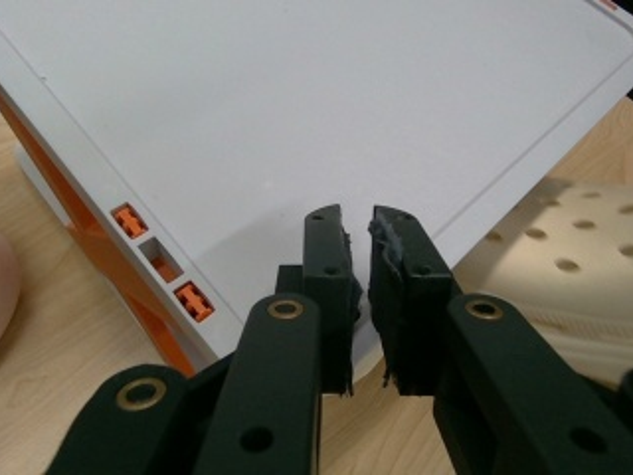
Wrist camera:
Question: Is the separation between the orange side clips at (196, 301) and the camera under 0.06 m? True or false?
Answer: False.

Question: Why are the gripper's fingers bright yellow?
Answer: They aren't; they're dark, nearly black.

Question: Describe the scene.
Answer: A dark gripper with two fingers reaches over a flat white panel with orange parts along its side. A cream-coloured item dotted with holes sits to the right, and part of a pinkish rounded object shows at the left edge. Everything rests on a light wood-grain surface.

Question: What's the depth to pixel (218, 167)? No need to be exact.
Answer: The range from the camera to pixel (218, 167) is 0.11 m.

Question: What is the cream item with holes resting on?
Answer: A light wooden surface.

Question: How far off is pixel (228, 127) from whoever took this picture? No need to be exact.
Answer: By my estimate, pixel (228, 127) is 0.12 m from the camera.

